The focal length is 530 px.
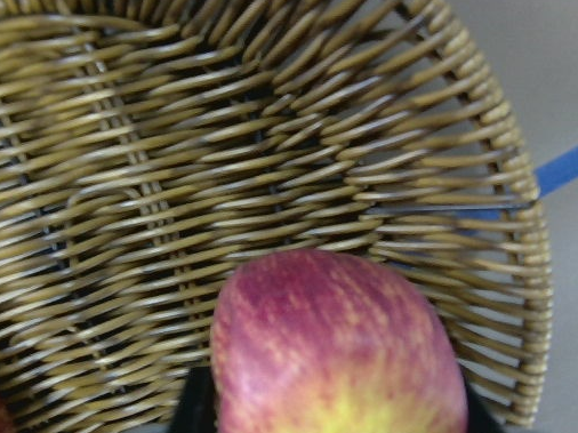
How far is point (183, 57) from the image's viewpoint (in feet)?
0.536

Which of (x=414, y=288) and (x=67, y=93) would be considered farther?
(x=67, y=93)

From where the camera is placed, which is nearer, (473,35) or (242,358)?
(242,358)

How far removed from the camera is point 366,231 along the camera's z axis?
18.0cm

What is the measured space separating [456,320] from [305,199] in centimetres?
6.6

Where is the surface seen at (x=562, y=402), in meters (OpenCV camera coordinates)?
(0.109, 0.074, 0.213)

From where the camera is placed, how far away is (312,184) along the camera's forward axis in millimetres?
176

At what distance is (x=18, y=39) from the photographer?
0.153 meters

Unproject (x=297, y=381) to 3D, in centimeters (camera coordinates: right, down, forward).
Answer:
(0.2, 3.5, 11.4)

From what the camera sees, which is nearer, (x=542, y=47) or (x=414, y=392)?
(x=414, y=392)

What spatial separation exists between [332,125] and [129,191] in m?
0.068

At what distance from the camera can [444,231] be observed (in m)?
0.173

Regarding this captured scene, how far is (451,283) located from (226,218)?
0.078 m

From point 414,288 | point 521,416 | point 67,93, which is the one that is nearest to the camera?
point 414,288

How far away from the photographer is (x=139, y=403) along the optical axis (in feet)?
0.598

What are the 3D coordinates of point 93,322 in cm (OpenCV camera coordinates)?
(-6.6, 3.6, 17.6)

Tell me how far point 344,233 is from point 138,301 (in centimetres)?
7.3

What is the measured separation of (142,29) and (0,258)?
0.279ft

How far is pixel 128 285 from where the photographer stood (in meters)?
0.174

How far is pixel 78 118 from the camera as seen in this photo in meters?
0.160

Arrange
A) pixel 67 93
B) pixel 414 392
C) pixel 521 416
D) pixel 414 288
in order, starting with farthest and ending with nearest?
pixel 521 416, pixel 67 93, pixel 414 288, pixel 414 392

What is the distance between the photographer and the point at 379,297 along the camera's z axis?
0.414ft

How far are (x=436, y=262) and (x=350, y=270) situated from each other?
54 millimetres
